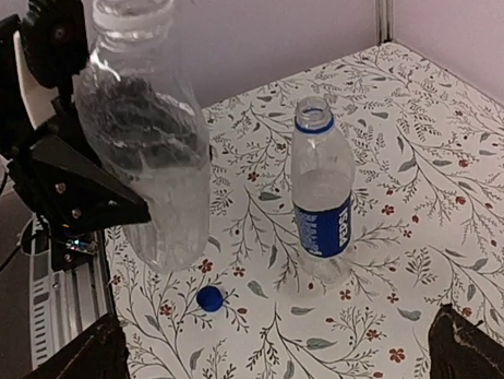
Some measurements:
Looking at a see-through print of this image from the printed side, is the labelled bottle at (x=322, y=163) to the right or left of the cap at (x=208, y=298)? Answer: right
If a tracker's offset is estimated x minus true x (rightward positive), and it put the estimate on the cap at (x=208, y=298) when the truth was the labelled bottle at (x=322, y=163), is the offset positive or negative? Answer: negative
